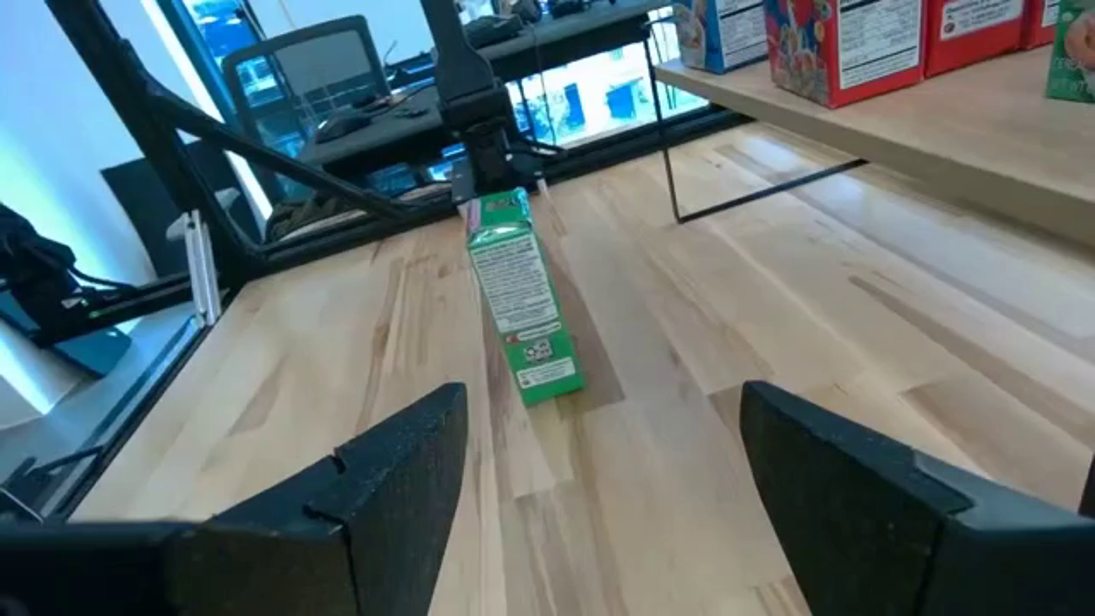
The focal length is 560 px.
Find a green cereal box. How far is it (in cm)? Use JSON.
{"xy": [503, 245], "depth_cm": 30.5}
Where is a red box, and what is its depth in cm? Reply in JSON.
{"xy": [976, 26], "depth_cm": 24.5}
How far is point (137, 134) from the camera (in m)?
0.632
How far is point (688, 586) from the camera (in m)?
0.238
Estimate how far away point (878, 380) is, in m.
0.306
